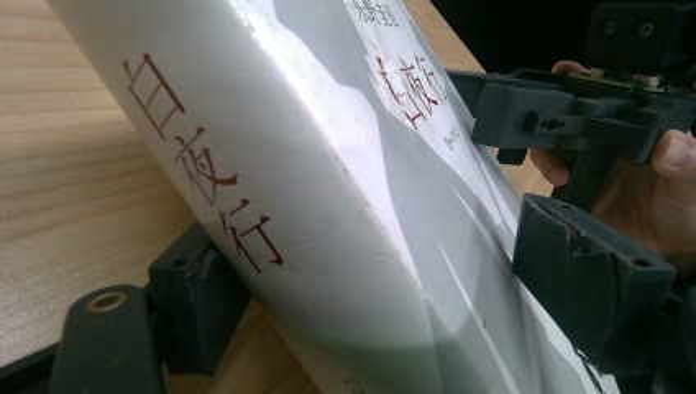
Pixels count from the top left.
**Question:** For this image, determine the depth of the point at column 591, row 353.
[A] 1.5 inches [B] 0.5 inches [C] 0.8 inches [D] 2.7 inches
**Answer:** D

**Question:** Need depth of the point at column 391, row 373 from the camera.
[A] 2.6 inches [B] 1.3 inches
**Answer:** A

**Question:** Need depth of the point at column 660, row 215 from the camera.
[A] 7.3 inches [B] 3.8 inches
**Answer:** A

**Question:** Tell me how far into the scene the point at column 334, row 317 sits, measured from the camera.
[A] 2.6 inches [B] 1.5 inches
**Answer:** A

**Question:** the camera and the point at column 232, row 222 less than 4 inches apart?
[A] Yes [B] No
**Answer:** A

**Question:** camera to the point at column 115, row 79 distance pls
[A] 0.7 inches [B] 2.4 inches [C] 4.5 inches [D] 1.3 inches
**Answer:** B

